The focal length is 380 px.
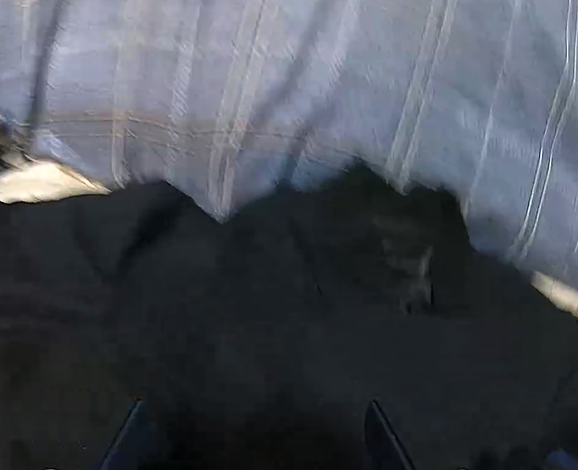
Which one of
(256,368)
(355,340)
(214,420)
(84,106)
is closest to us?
(214,420)

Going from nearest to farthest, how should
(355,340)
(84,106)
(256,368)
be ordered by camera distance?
(256,368), (355,340), (84,106)

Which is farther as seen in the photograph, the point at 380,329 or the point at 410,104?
the point at 410,104

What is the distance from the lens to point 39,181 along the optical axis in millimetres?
270

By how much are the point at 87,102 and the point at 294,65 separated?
0.160 metres

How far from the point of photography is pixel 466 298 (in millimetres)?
254

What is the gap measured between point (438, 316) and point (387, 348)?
5.1cm

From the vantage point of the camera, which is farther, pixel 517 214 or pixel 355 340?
pixel 517 214

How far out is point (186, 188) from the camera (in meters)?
0.283

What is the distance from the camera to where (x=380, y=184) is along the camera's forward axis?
27.8 cm

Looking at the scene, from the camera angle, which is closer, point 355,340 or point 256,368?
point 256,368

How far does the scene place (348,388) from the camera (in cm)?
18.9

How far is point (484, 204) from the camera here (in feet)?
0.947

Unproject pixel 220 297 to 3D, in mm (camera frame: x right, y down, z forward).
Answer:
(-40, 36, 214)

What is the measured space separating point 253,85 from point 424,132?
0.435 ft

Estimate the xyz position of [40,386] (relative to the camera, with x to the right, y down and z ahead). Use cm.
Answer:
(-11.2, 6.4, 13.2)

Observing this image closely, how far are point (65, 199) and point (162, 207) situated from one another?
0.268 feet

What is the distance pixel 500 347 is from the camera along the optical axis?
23.6 centimetres

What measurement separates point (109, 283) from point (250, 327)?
8.4 centimetres

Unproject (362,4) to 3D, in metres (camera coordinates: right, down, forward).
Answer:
(0.059, -0.179, 0.247)

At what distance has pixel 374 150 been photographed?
27.6cm

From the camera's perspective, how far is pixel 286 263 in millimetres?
249

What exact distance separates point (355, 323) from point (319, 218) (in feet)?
0.262
